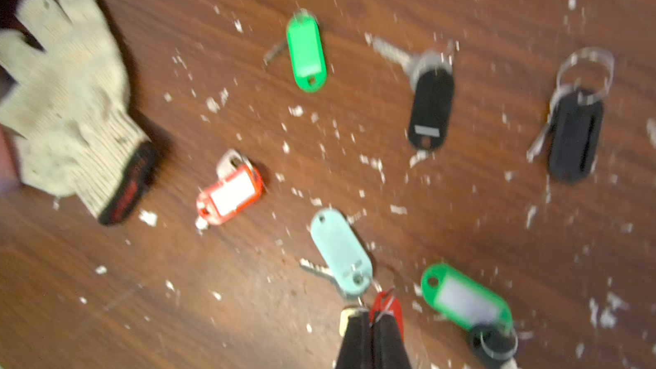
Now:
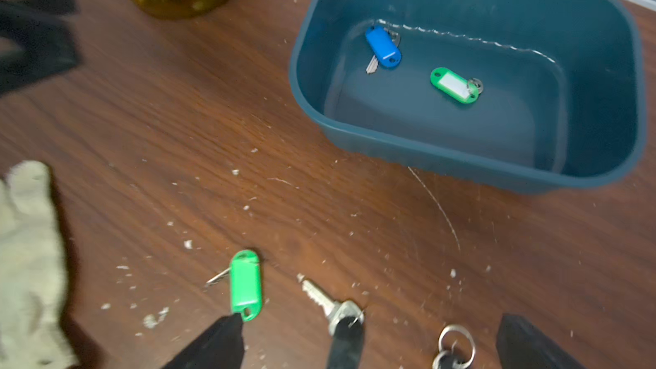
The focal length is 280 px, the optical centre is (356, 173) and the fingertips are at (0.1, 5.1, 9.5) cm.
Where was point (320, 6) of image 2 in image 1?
out of view
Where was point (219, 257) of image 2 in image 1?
[273, 34]
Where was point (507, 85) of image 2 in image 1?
out of view
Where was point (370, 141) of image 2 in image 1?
out of view
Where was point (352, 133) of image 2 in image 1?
out of view
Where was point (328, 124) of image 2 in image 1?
out of view
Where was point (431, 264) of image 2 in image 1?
out of view
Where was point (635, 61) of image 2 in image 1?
out of view
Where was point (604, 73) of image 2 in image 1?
out of view
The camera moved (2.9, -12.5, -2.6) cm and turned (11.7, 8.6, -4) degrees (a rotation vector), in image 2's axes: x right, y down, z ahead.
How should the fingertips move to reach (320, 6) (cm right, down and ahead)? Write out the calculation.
Match in image 1: out of view, so can't triangulate
Depth by eye: about 24.3 cm
Right of the camera: about -3.2 cm
Down from the camera: about -13.6 cm
From the fingertips = (right, down, depth) - fingertips = (-3.2, -13.6, 24.3) - (0.1, 5.1, 9.5) = (-3.3, -18.7, 14.8) cm
Is that point where the fingertips would close? no
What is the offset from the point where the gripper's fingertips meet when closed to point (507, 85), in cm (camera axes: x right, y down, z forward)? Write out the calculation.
Match in image 1: out of view, so can't triangulate
Depth by eye: about 27.5 cm
Right of the camera: about 14.8 cm
Down from the camera: about -8.1 cm
From the fingertips = (right, down, depth) - fingertips = (14.8, -8.1, 27.5) - (0.1, 5.1, 9.5) = (14.7, -13.2, 18.0) cm
Is that point where the fingertips would close? no
